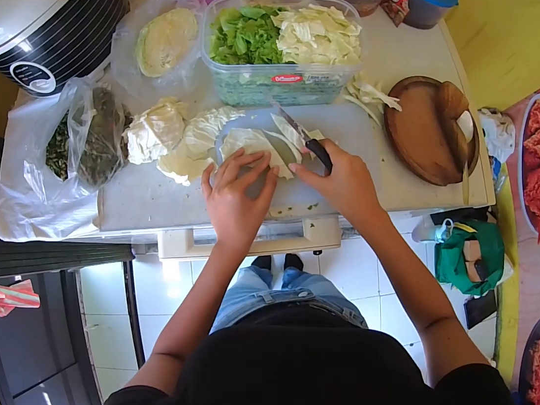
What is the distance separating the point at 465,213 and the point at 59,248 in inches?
65.45

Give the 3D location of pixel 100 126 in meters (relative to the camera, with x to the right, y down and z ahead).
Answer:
(-0.251, -0.116, 0.390)

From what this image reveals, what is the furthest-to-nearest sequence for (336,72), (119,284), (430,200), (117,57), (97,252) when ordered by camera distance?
1. (119,284)
2. (97,252)
3. (430,200)
4. (117,57)
5. (336,72)

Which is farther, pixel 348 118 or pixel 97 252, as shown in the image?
pixel 97 252

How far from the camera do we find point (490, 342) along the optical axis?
4.200 ft

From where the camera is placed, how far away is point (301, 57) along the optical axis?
0.336 meters

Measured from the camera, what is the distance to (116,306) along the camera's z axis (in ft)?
4.058

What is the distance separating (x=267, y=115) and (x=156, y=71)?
189mm

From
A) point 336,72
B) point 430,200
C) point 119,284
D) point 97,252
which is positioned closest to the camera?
point 336,72

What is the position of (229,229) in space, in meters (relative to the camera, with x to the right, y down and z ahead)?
(-0.053, 0.035, 0.392)

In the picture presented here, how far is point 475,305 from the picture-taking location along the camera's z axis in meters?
1.330

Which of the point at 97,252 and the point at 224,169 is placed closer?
the point at 224,169

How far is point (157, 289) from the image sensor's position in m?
1.262

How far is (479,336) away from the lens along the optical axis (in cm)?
129.5

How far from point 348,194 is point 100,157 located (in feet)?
1.136

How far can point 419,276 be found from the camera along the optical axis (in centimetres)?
36.5

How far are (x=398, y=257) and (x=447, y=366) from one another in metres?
0.157

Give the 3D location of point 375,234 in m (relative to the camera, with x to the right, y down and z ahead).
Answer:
(0.135, 0.040, 0.368)

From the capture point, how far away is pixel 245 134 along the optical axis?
1.419 feet

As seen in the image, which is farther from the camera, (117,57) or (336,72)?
(117,57)

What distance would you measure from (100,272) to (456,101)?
148.0 centimetres

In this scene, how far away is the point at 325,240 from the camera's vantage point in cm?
45.6

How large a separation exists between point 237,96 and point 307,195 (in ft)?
0.580
